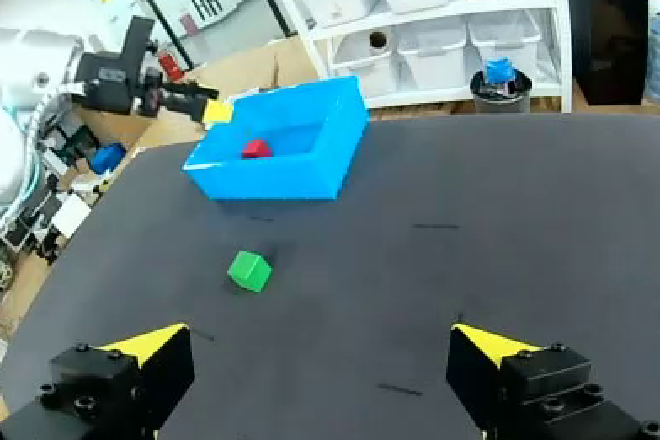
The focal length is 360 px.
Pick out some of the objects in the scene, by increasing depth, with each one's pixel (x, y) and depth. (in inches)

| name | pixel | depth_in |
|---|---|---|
| green cube | [250, 270] | 13.9 |
| red cube | [256, 149] | 19.8 |
| blue plastic bin | [314, 130] | 21.0 |
| black trash can | [485, 101] | 47.7 |
| white plastic storage box | [516, 36] | 49.2 |
| white plastic storage box | [433, 51] | 53.7 |
| white plastic storage box | [376, 69] | 59.9 |

